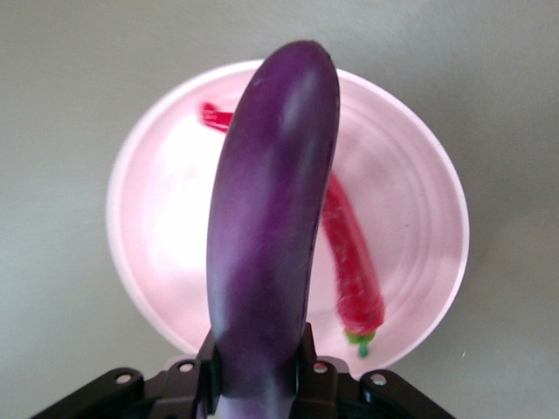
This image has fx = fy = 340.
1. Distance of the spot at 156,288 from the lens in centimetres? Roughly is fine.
approximately 22 cm
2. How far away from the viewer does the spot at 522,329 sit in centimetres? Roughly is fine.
approximately 21 cm
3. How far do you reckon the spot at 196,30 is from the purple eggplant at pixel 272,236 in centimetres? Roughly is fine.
approximately 13 cm
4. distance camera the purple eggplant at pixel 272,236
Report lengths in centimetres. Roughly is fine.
approximately 10 cm
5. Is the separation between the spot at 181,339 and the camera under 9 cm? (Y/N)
N
